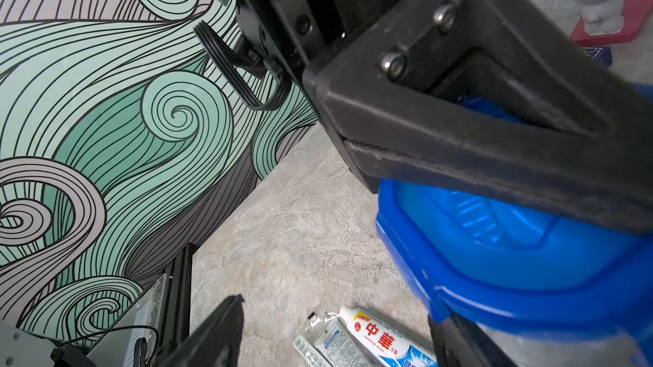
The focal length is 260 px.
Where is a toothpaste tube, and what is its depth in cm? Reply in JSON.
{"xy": [404, 357], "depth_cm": 18.4}
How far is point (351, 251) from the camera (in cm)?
28.4
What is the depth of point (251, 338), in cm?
29.2
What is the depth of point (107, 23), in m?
0.406
